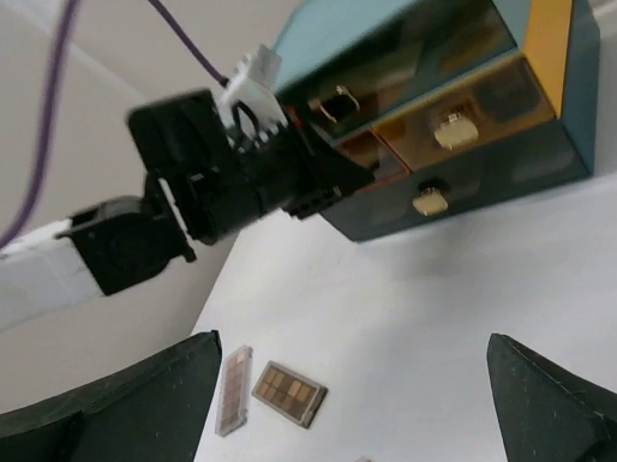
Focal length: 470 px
Question: How wide is the gold drawer knob at <459, 131>, for grasping purposes?
a: 1.4 in
b: 0.6 in
c: 0.3 in
d: 0.1 in
Answer: a

Question: Identify the one closer to the camera: the brown eyeshadow palette at <295, 396> or the gold drawer knob at <459, 131>.
a: the gold drawer knob
b: the brown eyeshadow palette
Answer: a

Question: Tell me the distance between the brown eyeshadow palette at <295, 396> and the gold drawer knob at <459, 131>.
a: 25.2 in
b: 7.7 in
c: 13.9 in
Answer: c

